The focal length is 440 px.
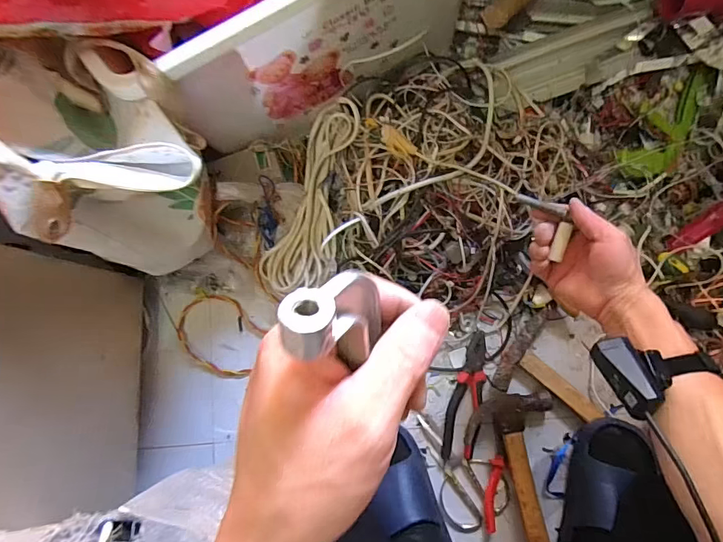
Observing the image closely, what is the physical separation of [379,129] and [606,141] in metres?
0.38

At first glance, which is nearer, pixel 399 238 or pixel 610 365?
pixel 610 365

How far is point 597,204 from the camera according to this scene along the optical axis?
0.67 metres

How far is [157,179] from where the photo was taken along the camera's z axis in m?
0.46

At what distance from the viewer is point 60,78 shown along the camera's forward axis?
0.51 meters

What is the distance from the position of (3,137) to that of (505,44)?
702 mm

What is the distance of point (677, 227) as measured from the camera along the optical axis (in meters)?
0.64

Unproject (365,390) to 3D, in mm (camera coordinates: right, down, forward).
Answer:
(2, 47, 172)

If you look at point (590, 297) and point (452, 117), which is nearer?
point (590, 297)

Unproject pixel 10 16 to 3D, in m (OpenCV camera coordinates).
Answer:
(-0.304, -0.221, 0.402)

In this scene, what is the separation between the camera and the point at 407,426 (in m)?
0.67

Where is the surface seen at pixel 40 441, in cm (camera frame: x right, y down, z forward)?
(-41.4, 22.3, 58.5)

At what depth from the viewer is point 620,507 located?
53.5 cm

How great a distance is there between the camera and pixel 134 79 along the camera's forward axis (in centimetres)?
48.1

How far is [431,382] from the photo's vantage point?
2.278ft

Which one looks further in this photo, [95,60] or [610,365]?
[95,60]

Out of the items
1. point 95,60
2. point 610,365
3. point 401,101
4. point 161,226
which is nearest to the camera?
point 610,365

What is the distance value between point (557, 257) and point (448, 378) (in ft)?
0.96

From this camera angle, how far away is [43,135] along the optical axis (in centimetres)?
48.6

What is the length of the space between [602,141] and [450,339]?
1.336ft

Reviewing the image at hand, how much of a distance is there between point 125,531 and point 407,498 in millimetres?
347

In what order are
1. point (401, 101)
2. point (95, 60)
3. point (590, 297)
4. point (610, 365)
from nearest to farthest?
point (610, 365) < point (590, 297) < point (95, 60) < point (401, 101)

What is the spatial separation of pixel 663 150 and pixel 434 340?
689mm
